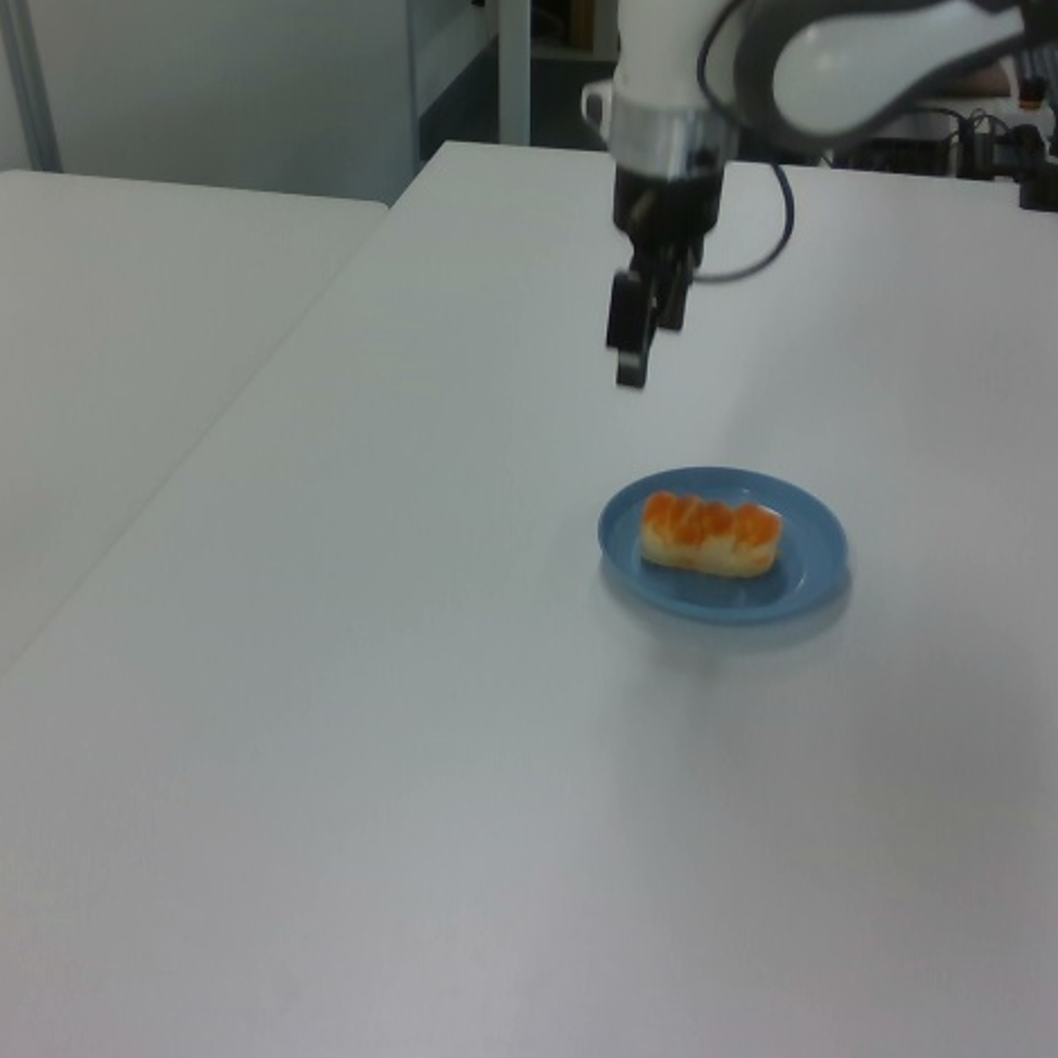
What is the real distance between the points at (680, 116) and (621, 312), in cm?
13.9
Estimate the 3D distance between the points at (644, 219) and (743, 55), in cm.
16.6
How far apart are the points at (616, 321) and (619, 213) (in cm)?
7.7
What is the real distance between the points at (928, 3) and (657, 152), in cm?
20.1
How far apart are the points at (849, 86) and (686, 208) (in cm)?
17.8
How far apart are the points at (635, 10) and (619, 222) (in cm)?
15.2
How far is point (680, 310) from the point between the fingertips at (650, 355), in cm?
4.8
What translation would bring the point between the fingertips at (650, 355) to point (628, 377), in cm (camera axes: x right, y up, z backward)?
-2.6, -2.2, 4.4
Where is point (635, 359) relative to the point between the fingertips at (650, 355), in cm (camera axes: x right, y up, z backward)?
-2.4, -1.0, 5.8
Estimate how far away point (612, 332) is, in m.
0.981
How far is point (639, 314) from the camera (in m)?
0.965
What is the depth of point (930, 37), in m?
0.767
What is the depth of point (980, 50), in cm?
77.1
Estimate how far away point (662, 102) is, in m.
0.899
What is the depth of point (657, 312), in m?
0.991
